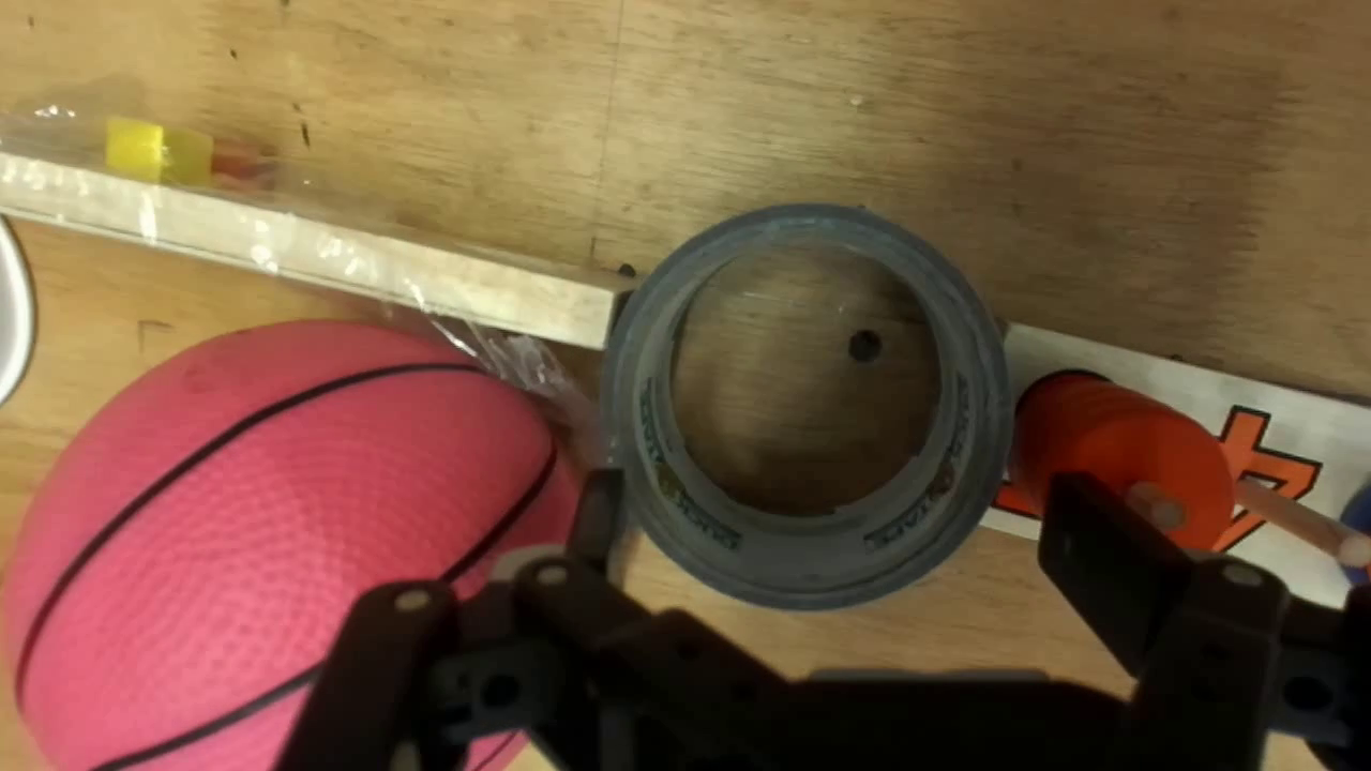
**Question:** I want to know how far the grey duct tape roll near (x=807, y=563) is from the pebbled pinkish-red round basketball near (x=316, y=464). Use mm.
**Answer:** 111

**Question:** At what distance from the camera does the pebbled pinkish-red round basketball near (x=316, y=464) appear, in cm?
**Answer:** 13.9

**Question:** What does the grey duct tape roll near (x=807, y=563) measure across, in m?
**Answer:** 0.088

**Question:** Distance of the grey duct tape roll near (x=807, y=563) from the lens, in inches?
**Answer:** 7.5

